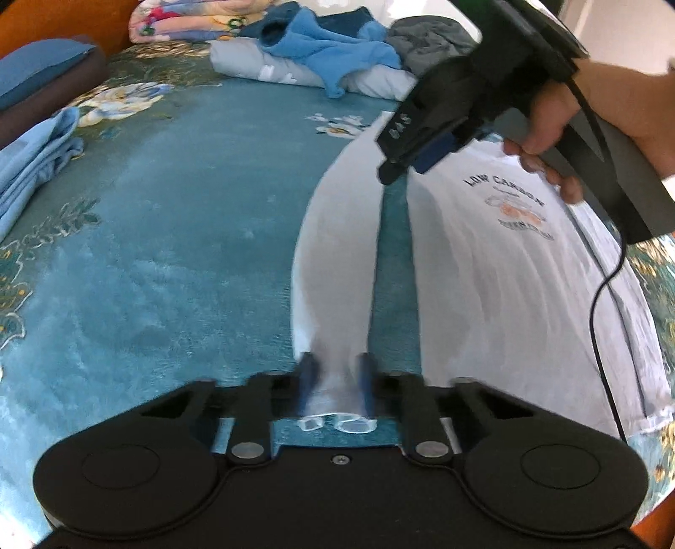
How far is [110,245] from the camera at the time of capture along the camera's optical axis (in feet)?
0.673

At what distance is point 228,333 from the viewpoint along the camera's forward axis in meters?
0.185

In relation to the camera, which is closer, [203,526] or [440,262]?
[203,526]

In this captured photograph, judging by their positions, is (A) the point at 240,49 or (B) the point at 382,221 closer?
(B) the point at 382,221

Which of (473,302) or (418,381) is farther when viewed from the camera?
(473,302)

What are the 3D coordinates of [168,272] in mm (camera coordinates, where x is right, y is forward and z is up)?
(-125, 203, 7)

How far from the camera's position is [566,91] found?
0.327 feet

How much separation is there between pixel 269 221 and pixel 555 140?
218mm

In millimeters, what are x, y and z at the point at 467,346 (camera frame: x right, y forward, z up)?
(86, 202, -45)

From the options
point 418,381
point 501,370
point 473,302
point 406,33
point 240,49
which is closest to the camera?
point 418,381

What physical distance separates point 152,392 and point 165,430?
11.6 centimetres

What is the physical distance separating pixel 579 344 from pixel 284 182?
12.76 inches

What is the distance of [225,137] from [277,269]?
22.5 cm

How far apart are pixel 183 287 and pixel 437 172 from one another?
308 millimetres

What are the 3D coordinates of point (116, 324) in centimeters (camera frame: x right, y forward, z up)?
(-15.0, 16.9, -2.8)

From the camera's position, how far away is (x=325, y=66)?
0.419 meters

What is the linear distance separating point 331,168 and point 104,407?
0.900 feet

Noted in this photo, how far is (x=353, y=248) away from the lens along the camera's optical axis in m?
0.220

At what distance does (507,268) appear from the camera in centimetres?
26.6

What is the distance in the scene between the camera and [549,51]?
89mm

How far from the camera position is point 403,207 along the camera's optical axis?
0.992 ft

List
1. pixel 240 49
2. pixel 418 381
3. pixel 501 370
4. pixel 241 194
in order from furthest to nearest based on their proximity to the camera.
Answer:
pixel 240 49
pixel 241 194
pixel 501 370
pixel 418 381

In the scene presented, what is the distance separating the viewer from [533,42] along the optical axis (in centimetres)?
9.2
